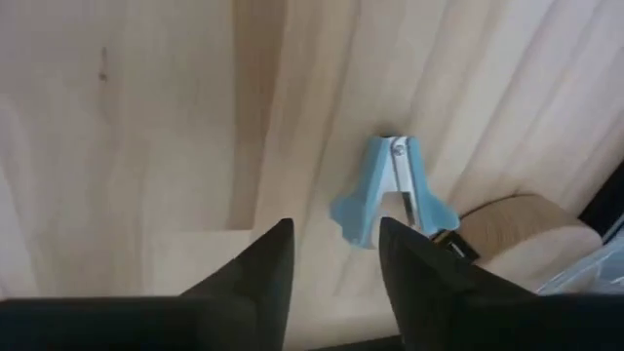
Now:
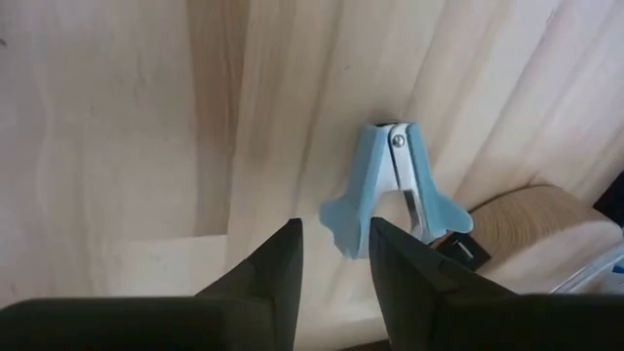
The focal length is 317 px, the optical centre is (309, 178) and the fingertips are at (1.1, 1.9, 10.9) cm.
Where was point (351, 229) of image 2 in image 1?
[357, 223]
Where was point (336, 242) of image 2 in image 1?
[344, 234]
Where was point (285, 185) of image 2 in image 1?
[302, 185]
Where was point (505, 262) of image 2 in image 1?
[492, 262]
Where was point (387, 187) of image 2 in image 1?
[388, 189]
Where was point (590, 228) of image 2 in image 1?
[568, 233]
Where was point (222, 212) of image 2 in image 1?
[249, 208]
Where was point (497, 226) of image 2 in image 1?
[486, 230]
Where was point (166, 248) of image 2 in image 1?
[201, 239]
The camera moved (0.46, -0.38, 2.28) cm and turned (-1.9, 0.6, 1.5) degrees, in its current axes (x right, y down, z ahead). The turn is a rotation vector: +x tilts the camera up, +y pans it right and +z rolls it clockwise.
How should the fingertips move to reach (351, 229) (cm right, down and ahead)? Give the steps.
Same point in image 1: (357, 223)
Lens distortion: small
With the camera's turn undone = (357, 223) rotated by (1.9, -0.6, -1.5) degrees = (354, 211)
Disparity in y = 211 − 229 = -18 px
Pixels from centre = 211 − 178 = 33 px
Depth = (focal length × move down − pixels from centre × move ahead) / disparity = (317 × (-0.38) − 33 × 2.28) / (-18) = (-120.46 − 75.24) / (-18) = -195.7 / (-18) = 10.9 cm
Right of the camera = (x − centre x) × depth / focal length = (351 − 309) × 10.9 / 317 = 1.4 cm
Down from the camera = (y − centre y) × depth / focal length = (229 − 178) × 10.9 / 317 = 1.8 cm
Offset = (right, down, depth) − fingertips = (1.4, 1.8, 10.9) − (1.1, 1.9, 10.9) = (0.3, -0.1, 0.0) cm
Between the fingers? yes
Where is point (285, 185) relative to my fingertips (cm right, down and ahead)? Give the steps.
Same point in image 1: (302, 185)
Lens distortion: small
With the camera's turn undone = (302, 185) rotated by (1.9, -0.6, -1.5) degrees = (299, 175)
Disparity in x = 299 − 285 = 14 px
Pixels from centre = 299 − 309 = -10 px
Depth = (focal length × move right − pixels from centre × move ahead) / disparity = (317 × 0.46 − (-10) × 2.28) / 14 = (145.82 − (-22.8)) / 14 = 168.62 / 14 = 12.0 cm
Right of the camera = (x − centre x) × depth / focal length = (285 − 309) × 12.0 / 317 = -0.9 cm
Down from the camera = (y − centre y) × depth / focal length = (185 − 178) × 12.0 / 317 = 0.3 cm
Offset = (right, down, depth) − fingertips = (-0.9, 0.3, 12.0) − (1.1, 1.9, 10.9) = (-2.0, -1.6, 1.1) cm
Between the fingers? no
